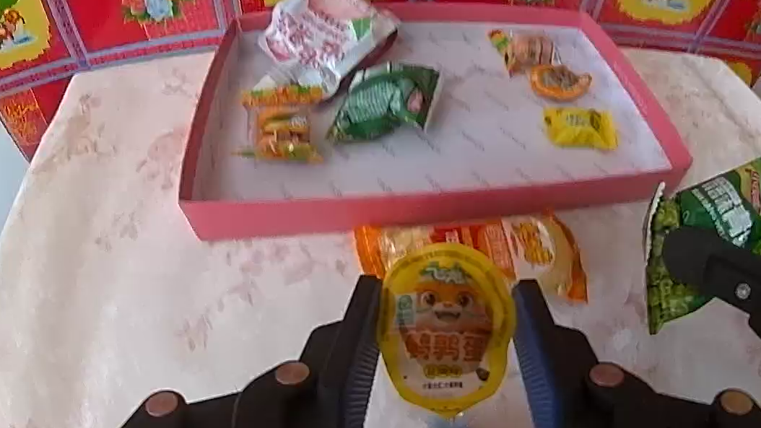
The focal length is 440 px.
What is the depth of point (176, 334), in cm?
16.7
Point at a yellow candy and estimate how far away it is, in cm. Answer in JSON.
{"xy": [568, 124], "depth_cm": 26.7}
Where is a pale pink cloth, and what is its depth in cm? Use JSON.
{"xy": [107, 303], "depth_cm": 16.7}
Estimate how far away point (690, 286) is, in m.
0.13
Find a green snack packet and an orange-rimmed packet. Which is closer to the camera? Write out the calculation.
Green snack packet: pixel (388, 95), depth: about 23.3 cm
Orange-rimmed packet: pixel (532, 245), depth: about 19.7 cm
Compare the depths: 19.7 < 23.3
Answer: orange-rimmed packet
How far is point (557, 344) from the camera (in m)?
0.09
